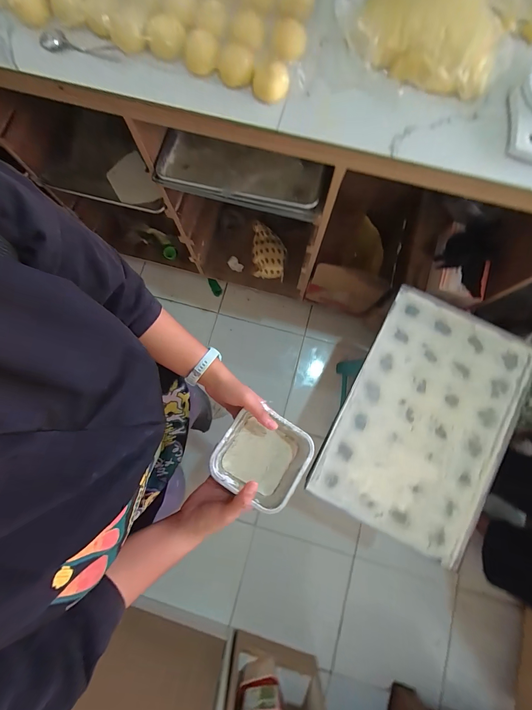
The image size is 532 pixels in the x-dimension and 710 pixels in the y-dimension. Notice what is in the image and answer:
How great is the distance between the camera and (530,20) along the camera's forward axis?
0.542m

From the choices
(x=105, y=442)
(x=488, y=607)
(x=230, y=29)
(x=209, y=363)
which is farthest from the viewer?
(x=488, y=607)

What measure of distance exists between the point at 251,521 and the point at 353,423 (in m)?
0.681

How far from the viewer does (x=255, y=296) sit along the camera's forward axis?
1303 millimetres

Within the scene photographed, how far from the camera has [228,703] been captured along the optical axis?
0.878m

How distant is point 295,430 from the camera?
1.377 feet

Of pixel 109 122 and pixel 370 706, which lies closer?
pixel 109 122

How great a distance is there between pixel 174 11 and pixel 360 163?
1.431 ft

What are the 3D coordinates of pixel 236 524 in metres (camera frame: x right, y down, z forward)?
(-0.114, 0.664, 1.150)

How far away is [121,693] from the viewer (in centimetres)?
80.3

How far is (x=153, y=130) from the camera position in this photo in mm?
616

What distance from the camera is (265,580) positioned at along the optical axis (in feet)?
3.695

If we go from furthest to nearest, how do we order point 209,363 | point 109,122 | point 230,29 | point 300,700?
point 300,700 → point 109,122 → point 230,29 → point 209,363

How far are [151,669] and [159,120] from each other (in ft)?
4.738

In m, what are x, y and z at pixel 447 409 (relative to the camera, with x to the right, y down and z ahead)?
(0.480, 0.143, 0.778)

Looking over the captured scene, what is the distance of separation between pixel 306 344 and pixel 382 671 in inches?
48.82

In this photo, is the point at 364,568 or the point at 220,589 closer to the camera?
the point at 220,589

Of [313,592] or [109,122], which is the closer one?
[109,122]

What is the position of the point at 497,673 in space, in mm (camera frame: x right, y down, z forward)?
(791, 1085, 1004)

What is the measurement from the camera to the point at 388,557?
1.133 metres

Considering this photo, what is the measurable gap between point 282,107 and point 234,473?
642 mm

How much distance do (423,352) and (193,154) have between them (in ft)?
2.564

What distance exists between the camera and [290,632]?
1.090 meters
